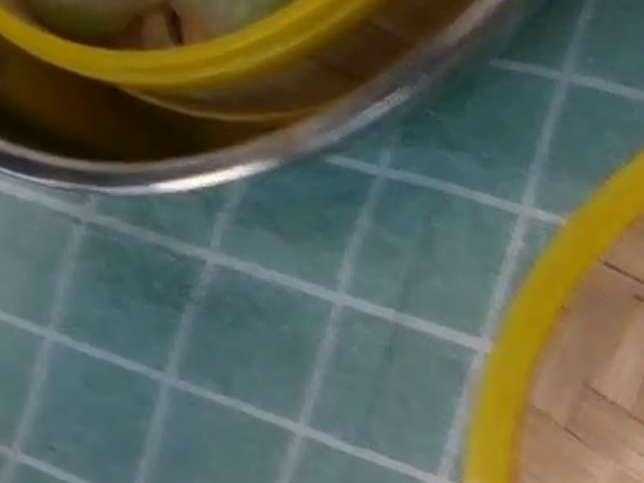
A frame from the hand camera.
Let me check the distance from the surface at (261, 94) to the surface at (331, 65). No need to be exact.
Best guess: 2 cm.
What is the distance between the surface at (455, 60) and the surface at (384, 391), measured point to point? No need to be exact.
Looks like 11 cm.
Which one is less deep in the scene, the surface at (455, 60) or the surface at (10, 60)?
The surface at (455, 60) is nearer.
